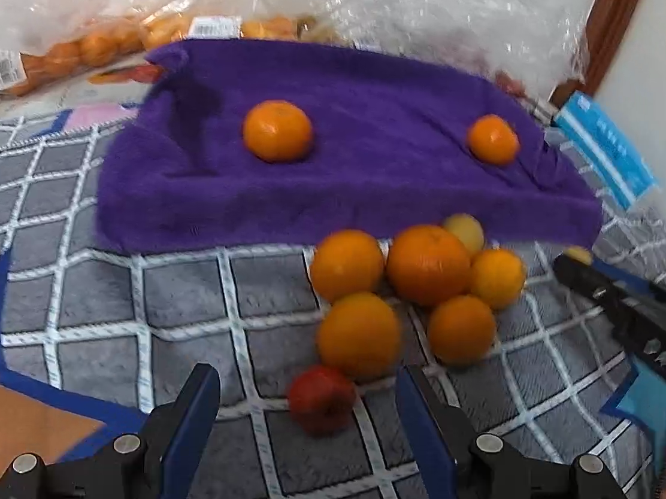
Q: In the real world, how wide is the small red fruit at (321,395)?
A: 2.4 cm.
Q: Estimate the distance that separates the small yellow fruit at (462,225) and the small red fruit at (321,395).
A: 12.3 cm.
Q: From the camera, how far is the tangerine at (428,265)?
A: 16.3 cm.
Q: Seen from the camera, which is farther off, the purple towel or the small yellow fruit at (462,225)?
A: The purple towel.
